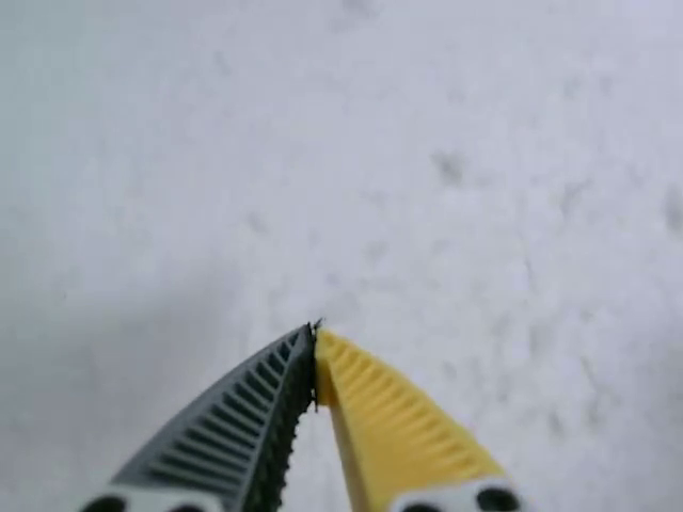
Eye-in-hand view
Can you tell how far pixel (189, 333) is from the camera? (Unit: millimetres) Number only.
186
How far from the camera would you say pixel (646, 491) is? (Unit: millimetres) Number only.
185
What's the depth to pixel (525, 293)? (Unit: millimetres) Number only.
198
What's the range from the camera to pixel (44, 313)? (Unit: millimetres) Number only.
185
How distant is pixel (525, 293) from pixel (646, 491)? (Unit: millimetres) Number only.
87
Give the 3D distance separating pixel (322, 37) and pixel (189, 333). (Unit: millimetres) Number only.
140
Which of these is closer to the viewer: pixel (670, 45) or pixel (206, 209)?
pixel (206, 209)
